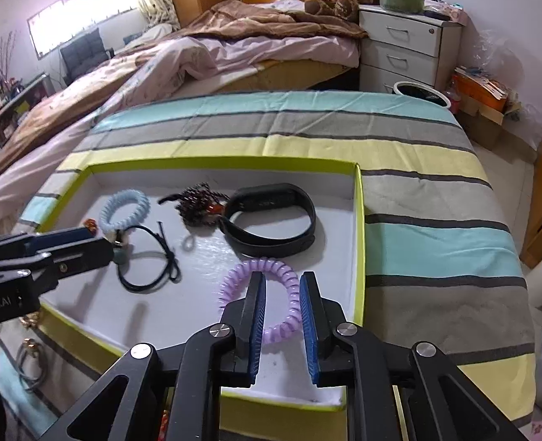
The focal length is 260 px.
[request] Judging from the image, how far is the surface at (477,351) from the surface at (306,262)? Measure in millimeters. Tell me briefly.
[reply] The surface at (477,351) and the surface at (306,262) sit about 128 mm from each other.
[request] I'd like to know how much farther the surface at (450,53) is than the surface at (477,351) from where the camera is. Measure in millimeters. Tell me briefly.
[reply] The depth of the surface at (450,53) exceeds that of the surface at (477,351) by 676 mm.
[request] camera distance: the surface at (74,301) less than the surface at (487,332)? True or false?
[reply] False
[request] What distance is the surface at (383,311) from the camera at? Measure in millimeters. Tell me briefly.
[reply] The estimated depth of the surface at (383,311) from the camera is 132 mm.
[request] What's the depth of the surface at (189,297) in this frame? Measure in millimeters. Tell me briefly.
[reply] The surface at (189,297) lies at roughly 156 mm from the camera.
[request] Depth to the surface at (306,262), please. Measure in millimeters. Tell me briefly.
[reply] The surface at (306,262) is at a depth of 162 mm.
